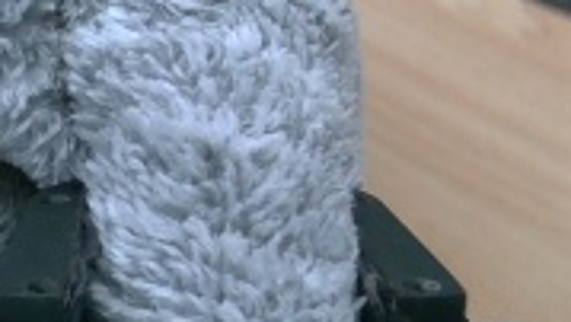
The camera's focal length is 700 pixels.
the cloth at x=138, y=71 camera distance - 8.7cm.
camera depth of pixel x=49, y=78 - 9.2cm.
pixel x=145, y=103 distance from lens - 8.6cm.
pixel x=480, y=78/pixel x=81, y=234 closer to camera - Pixel x=81, y=234.
pixel x=65, y=116 depth - 9.3cm.
camera depth of pixel x=240, y=294 - 7.8cm.
